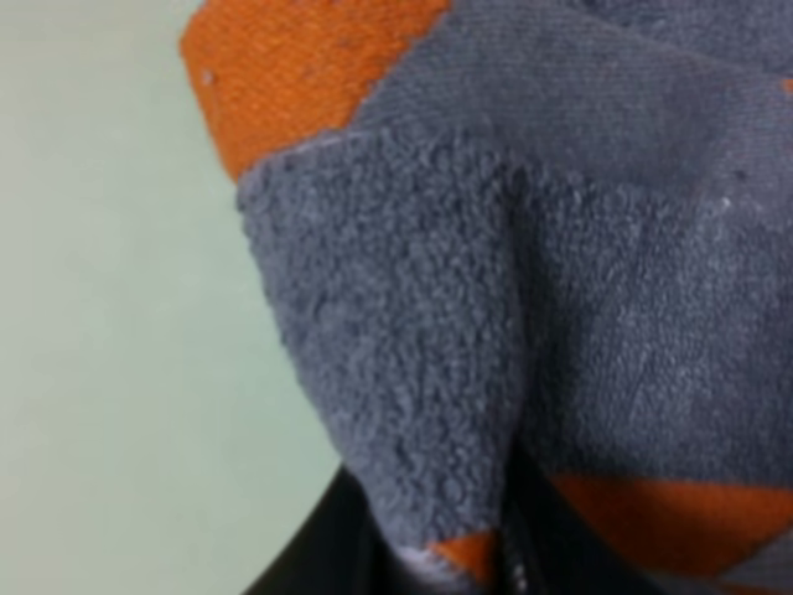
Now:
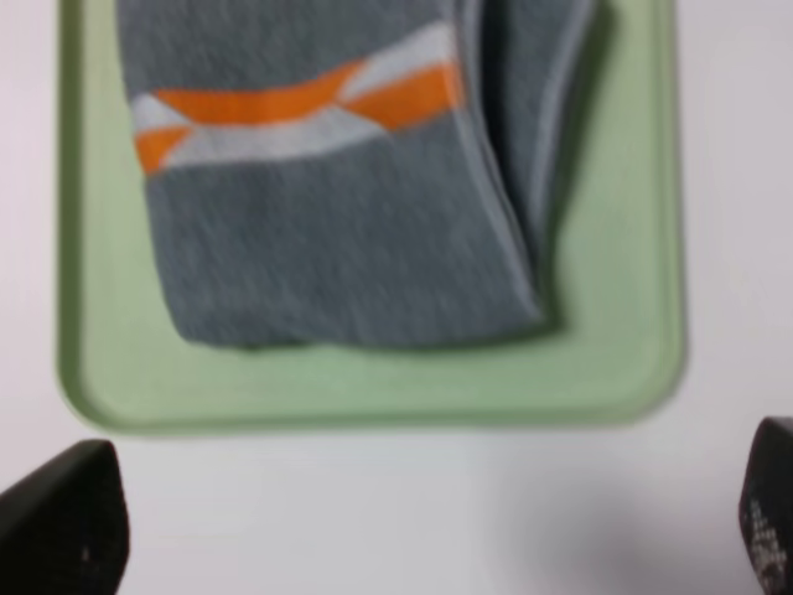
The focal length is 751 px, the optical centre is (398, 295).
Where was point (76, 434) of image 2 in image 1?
out of view
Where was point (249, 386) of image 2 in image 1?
out of view
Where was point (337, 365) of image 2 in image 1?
out of view
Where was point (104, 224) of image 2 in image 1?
out of view
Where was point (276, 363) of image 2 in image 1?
out of view
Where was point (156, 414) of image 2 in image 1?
out of view
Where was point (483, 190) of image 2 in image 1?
out of view
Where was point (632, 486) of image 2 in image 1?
out of view
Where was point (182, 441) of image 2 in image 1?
out of view
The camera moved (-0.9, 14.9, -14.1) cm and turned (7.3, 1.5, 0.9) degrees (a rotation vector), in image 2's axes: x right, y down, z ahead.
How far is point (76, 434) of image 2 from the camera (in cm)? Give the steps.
In image 1: out of view, so can't triangulate
Estimated depth ≈ 35.8 cm
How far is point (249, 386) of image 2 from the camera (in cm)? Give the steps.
In image 1: out of view, so can't triangulate
Estimated depth ≈ 34.6 cm
